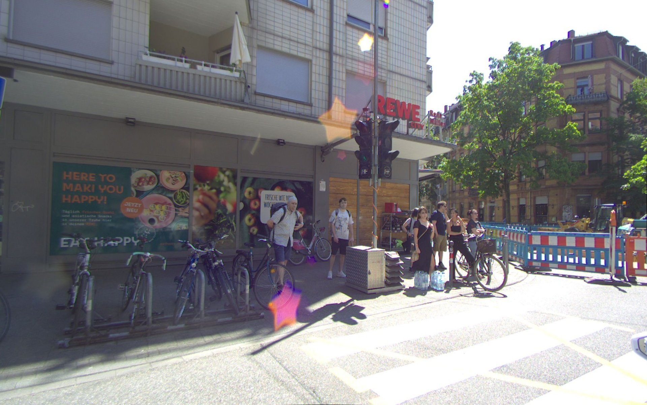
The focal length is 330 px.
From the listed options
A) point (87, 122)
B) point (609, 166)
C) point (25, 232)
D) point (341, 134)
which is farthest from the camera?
point (609, 166)

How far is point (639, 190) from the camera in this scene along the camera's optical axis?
2535cm

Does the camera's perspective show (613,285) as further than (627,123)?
No

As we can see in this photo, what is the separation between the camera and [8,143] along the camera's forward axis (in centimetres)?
680

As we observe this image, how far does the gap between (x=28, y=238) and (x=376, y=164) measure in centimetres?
742

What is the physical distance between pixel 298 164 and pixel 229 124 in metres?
2.41

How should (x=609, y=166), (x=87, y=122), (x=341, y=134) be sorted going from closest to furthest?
(x=87, y=122), (x=341, y=134), (x=609, y=166)

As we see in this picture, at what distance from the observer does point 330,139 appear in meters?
10.1

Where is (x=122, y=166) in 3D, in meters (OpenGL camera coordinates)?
(-4.78, 0.86, -7.78)

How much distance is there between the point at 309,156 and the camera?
10.4m

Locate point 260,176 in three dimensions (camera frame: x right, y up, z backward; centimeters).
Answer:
(-188, 79, -951)

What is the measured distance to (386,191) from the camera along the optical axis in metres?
12.1

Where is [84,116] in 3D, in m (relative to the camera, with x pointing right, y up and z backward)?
(-5.43, 1.90, -7.45)

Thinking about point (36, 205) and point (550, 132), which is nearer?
point (36, 205)

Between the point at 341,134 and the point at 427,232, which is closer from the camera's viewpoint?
the point at 427,232

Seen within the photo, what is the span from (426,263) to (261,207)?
483cm

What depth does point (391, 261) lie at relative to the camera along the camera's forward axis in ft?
21.7

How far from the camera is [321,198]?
34.4 feet

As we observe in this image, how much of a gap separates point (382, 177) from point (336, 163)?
4283 millimetres

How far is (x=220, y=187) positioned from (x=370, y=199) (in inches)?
205

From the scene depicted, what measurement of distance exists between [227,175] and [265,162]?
45.3 inches

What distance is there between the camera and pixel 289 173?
33.1ft

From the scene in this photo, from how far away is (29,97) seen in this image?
6.68 meters
